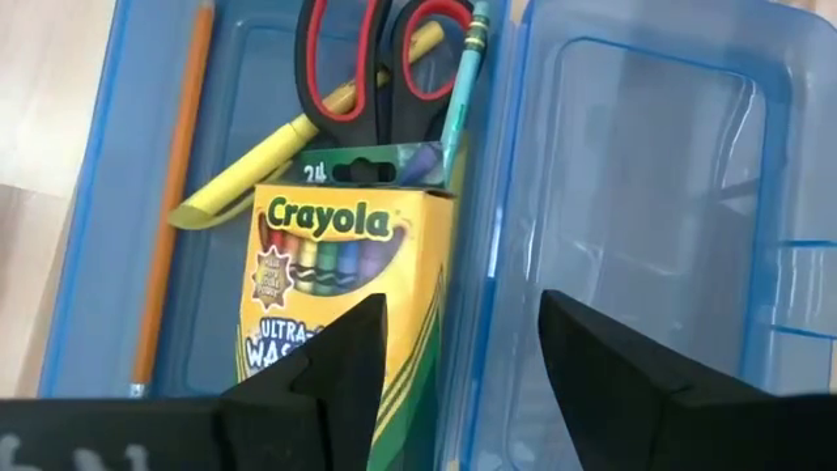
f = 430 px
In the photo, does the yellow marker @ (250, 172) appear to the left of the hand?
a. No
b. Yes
b. Yes

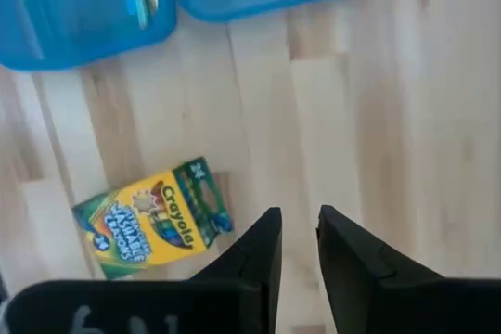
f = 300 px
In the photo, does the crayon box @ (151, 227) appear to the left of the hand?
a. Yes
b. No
a. Yes

